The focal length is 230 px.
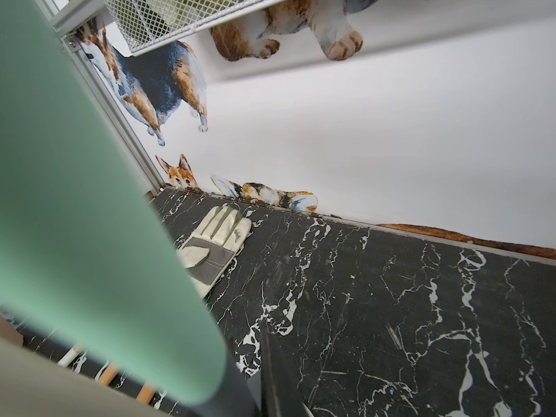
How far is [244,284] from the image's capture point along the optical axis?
0.386 m

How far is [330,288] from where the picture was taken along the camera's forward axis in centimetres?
35.4

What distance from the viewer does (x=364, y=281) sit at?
352 mm

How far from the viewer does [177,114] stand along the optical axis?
20.06 inches

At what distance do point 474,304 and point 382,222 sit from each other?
6.35 inches

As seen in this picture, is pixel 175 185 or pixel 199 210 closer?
pixel 199 210

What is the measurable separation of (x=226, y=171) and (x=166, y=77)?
218mm

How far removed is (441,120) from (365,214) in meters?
0.178

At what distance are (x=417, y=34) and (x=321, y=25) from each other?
102 mm

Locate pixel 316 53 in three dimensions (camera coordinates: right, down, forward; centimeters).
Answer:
(4.7, -18.7, 31.2)

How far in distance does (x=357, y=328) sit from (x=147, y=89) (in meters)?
0.592

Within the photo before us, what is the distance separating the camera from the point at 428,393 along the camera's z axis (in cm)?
25.6

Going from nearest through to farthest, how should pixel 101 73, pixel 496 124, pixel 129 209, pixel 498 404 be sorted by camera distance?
pixel 129 209
pixel 498 404
pixel 496 124
pixel 101 73

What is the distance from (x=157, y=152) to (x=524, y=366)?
30.25 inches

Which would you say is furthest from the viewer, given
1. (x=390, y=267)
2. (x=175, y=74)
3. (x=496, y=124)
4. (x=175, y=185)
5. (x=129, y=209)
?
(x=175, y=185)

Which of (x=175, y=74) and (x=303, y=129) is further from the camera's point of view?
(x=175, y=74)

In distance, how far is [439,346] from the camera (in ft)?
0.927

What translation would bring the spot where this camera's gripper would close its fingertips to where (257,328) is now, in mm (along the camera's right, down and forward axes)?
(-21, 109, 239)

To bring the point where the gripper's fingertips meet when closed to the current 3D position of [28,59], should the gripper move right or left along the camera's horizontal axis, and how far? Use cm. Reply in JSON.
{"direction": "left", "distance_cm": 2.8}

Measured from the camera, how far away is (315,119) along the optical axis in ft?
1.214

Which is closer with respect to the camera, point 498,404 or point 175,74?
point 498,404

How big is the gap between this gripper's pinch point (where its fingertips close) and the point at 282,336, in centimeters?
25.1

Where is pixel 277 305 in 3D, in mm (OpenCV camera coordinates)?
(-4, 137, 351)

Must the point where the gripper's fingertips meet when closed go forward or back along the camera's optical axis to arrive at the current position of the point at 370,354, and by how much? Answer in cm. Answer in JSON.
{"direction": "forward", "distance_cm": 19.4}

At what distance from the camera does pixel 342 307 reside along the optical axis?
1.088ft

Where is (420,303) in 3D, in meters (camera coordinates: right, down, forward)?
(0.177, 0.112, 0.318)

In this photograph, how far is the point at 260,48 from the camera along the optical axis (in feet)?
1.113
